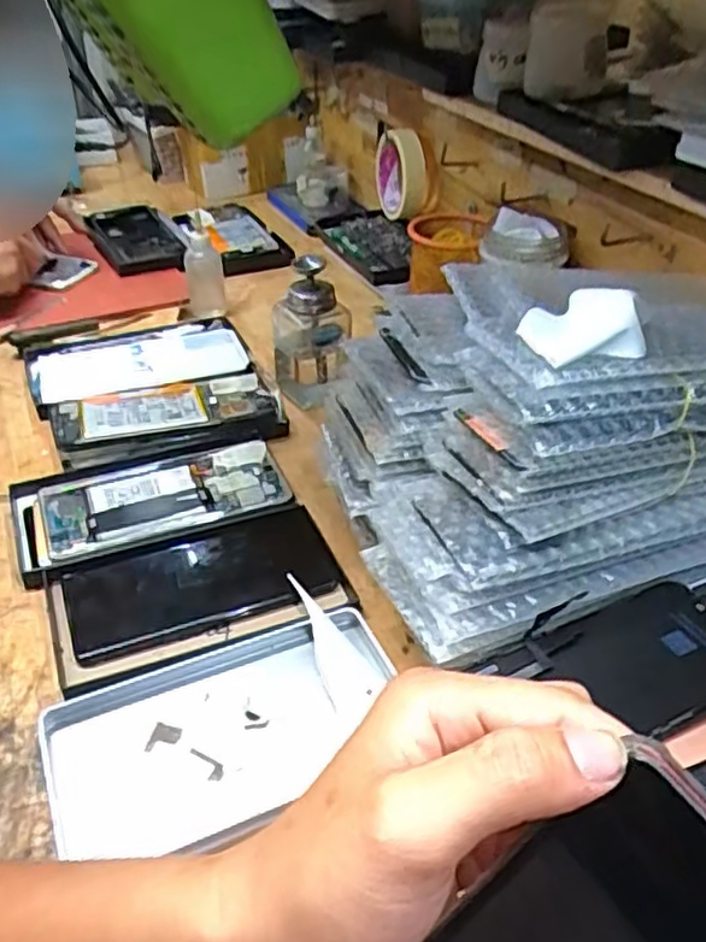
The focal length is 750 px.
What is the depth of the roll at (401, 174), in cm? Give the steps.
Opposite edges: (397, 128), (405, 220)
True span across the line of sight ≈ 10.7 cm
Span in the image = √((405 − 397)² + (220 − 128)²) = 92 px
Distance from the camera = focal length × true span ÷ span in the image = 750 × 10.7 ÷ 92 = 87.2 cm
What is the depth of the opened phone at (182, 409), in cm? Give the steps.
Opposite edges: (49, 421), (280, 396)
True span across the line of sight ≈ 18.8 cm
Span in the image = √((280 − 49)² + (421 − 396)²) = 232 px
Distance from the camera = focal length × true span ÷ span in the image = 750 × 18.8 ÷ 232 = 60.8 cm
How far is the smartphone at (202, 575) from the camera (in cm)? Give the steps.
Opposite edges: (68, 620), (327, 545)
True span across the line of sight ≈ 17.1 cm
Span in the image = √((327 − 68)² + (620 − 545)²) = 270 px
Distance from the camera = focal length × true span ÷ span in the image = 750 × 17.1 ÷ 270 = 47.5 cm
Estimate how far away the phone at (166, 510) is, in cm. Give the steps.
Opposite edges: (14, 540), (270, 453)
True span across the line of sight ≈ 19.1 cm
Span in the image = √((270 − 14)² + (540 − 453)²) = 270 px
Distance from the camera = focal length × true span ÷ span in the image = 750 × 19.1 ÷ 270 = 53.1 cm
